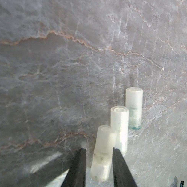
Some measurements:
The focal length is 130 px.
**Question:** Estimate the gripper-frame move that brings the fingertips to the frosted white plastic cap located at (105, 138). Measure in cm.
**Answer:** right 0.5 / up 0.9 / forward 0.6

